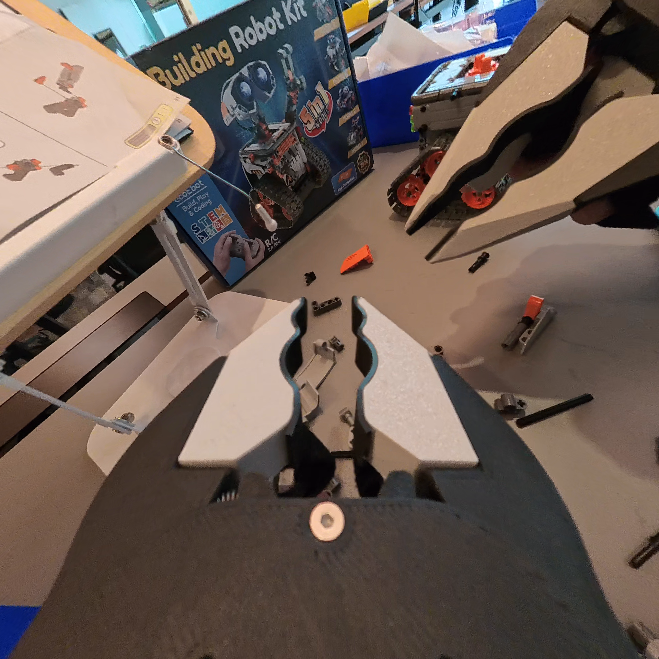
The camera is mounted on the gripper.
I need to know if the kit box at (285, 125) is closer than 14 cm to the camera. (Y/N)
N.
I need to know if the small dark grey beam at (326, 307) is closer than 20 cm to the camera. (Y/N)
N.
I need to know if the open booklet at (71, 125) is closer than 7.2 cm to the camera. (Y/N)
N.
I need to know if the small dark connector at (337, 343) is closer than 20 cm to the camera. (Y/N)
N.
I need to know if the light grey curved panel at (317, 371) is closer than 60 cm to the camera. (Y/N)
Y.
